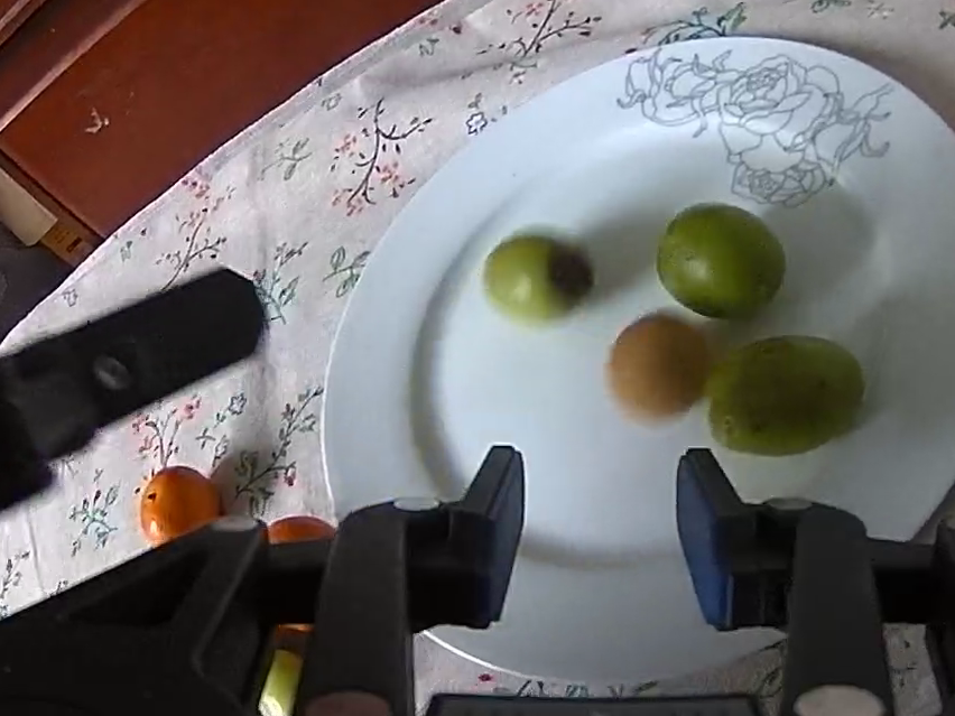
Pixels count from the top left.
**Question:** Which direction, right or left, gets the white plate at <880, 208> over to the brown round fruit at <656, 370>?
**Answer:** Left.

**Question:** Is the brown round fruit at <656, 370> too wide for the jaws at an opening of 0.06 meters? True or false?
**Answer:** False.

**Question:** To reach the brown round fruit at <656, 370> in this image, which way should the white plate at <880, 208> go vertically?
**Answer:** Down.

